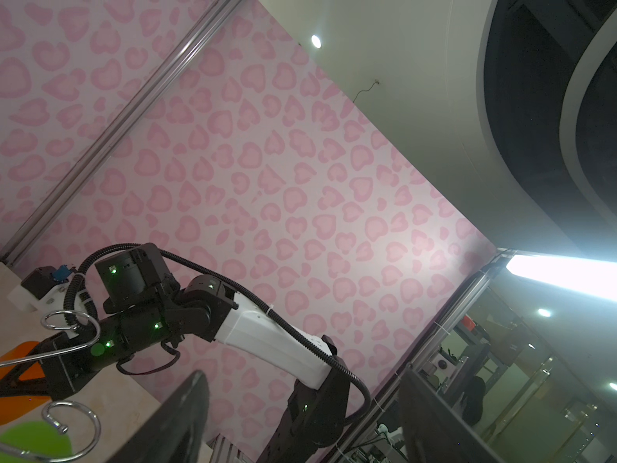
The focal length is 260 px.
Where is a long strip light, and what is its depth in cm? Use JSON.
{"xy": [565, 271], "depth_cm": 56.9}
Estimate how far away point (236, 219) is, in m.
0.762
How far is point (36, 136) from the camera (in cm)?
55.8
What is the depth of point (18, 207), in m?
0.634
